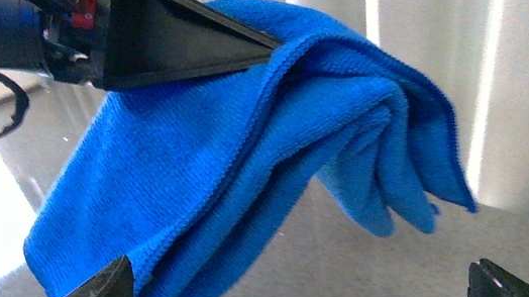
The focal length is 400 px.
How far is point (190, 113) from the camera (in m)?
0.17
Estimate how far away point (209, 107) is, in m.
0.17
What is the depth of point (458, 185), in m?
0.21
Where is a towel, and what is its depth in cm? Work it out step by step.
Position in the image: (186, 173)
Opposite edges: (25, 243), (421, 74)
Size in pixels = √((421 - 25)² + (243 - 74)²) = 431 px
True size ≈ 19.6 cm
Depth = focal length · true size / size in pixels = 400 · 19.6 / 431 = 18.2 cm
